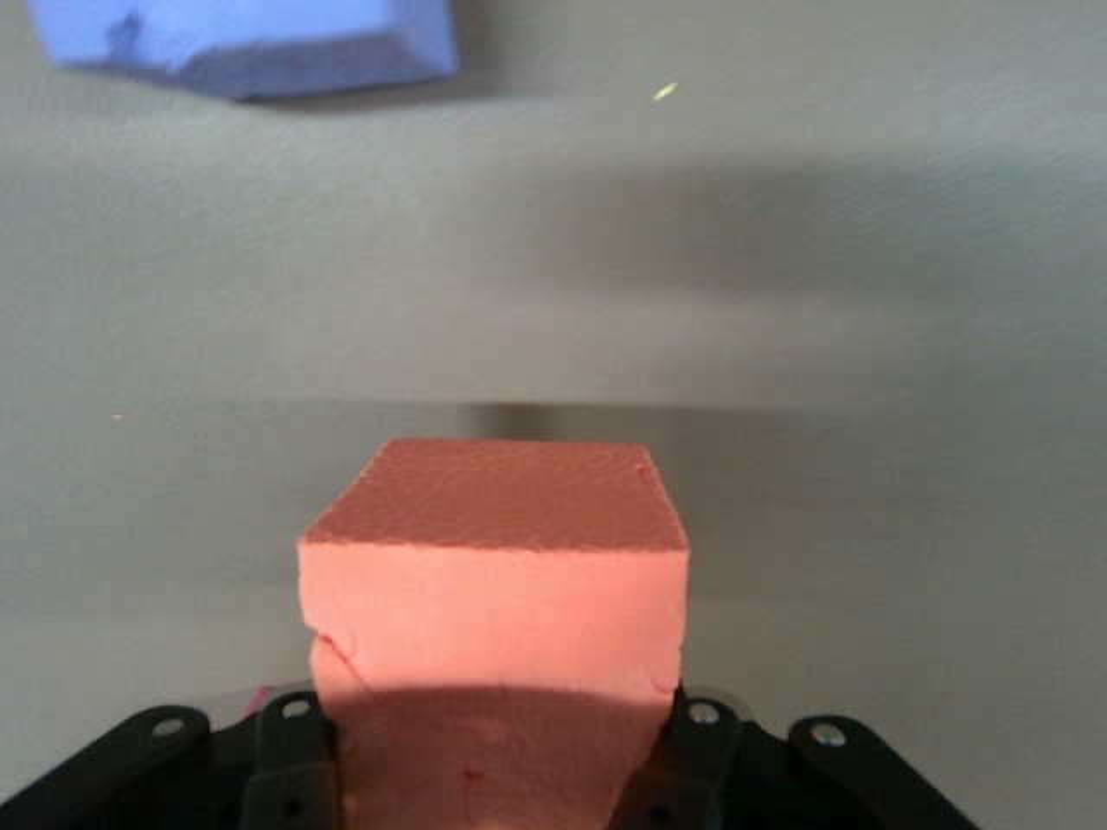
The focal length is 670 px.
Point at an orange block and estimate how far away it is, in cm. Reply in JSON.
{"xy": [493, 578], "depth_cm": 9.7}
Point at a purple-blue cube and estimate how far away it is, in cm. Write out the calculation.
Location: (258, 45)
Edge pixels: (44, 51), (457, 51)
Size in the image = 457 - 44 = 413 px
True size ≈ 7.3 cm
Depth = focal length · true size / size in the image = 670 · 7.3 / 413 = 11.8 cm
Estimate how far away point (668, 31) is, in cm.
16.0
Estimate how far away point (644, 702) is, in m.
0.106
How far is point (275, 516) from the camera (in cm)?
21.0
